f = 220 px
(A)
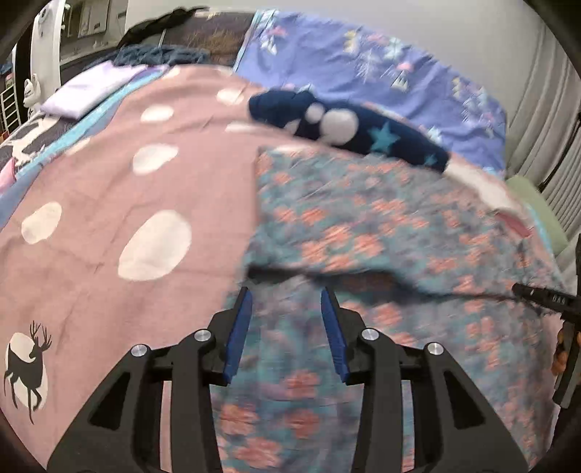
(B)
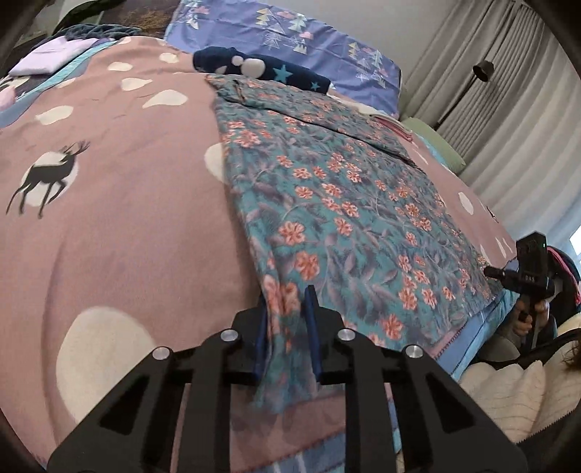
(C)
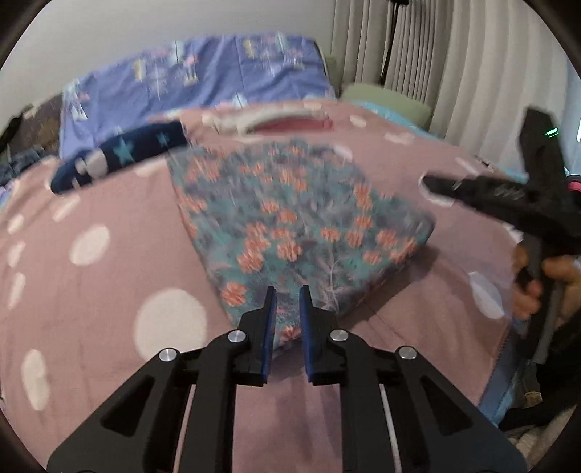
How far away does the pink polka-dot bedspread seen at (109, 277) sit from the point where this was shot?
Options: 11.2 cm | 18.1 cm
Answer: 18.1 cm
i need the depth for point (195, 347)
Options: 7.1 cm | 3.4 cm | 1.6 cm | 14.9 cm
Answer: 14.9 cm
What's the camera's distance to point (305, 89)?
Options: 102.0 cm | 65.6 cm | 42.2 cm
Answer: 102.0 cm
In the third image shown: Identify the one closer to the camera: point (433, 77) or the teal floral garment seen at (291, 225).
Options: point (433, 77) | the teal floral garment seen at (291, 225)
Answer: the teal floral garment seen at (291, 225)
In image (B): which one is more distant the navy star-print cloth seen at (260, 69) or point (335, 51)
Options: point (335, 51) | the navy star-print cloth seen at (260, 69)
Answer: point (335, 51)
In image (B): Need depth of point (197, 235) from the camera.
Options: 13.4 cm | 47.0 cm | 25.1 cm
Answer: 13.4 cm
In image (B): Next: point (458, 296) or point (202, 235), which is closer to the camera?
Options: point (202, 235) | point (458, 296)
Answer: point (202, 235)
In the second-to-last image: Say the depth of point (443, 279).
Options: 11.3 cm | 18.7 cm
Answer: 18.7 cm
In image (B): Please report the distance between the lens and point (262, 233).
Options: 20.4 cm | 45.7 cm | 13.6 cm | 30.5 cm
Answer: 13.6 cm
